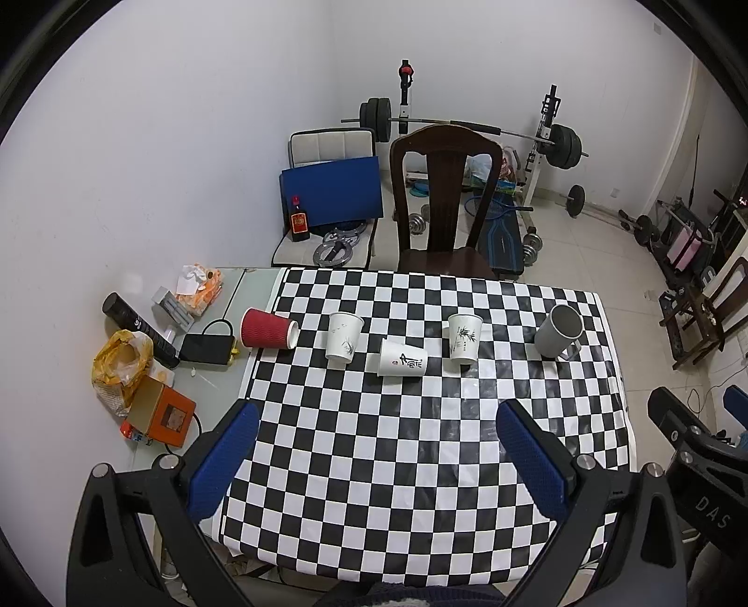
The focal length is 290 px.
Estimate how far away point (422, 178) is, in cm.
211.1
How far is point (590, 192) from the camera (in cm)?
190.9
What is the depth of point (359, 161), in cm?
112.9
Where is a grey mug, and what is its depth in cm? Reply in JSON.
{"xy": [567, 319], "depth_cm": 52.0}
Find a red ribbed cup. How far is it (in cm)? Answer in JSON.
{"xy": [263, 329], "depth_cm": 55.3}
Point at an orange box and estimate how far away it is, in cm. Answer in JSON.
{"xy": [162, 412], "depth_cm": 42.2}
